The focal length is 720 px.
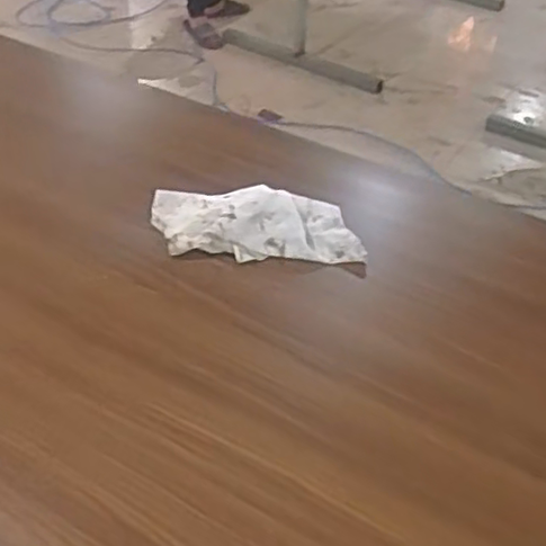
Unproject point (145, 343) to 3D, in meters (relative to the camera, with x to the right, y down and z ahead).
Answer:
(-0.125, 0.070, 0.699)

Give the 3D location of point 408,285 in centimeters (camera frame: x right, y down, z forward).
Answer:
(14.5, 1.3, 78.7)

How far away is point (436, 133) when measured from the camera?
9.336 feet

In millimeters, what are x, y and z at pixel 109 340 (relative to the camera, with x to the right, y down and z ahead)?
(-161, 66, 699)

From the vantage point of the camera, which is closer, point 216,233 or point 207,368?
point 207,368

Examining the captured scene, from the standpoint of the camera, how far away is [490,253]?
0.826 metres

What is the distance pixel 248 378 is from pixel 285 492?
123 millimetres

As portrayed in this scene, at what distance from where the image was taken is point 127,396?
650mm

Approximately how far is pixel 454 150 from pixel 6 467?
2.265 m

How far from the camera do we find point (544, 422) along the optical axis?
658mm

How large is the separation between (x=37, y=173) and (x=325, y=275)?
40.8 centimetres

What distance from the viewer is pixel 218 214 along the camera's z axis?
0.804 metres

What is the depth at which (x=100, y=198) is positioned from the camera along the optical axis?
87.8cm

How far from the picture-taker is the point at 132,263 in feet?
2.594

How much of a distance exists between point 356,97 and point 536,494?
234.8 cm

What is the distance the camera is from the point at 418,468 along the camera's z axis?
616mm

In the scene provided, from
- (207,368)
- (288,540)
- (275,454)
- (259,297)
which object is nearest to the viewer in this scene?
(288,540)

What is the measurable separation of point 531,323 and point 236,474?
350 millimetres

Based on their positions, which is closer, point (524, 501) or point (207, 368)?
point (524, 501)

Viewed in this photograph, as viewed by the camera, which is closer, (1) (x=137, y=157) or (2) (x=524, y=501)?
(2) (x=524, y=501)

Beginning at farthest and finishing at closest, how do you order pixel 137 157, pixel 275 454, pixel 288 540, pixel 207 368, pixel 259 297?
pixel 137 157, pixel 259 297, pixel 207 368, pixel 275 454, pixel 288 540

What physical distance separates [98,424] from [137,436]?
0.122ft

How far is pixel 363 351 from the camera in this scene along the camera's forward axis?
715mm
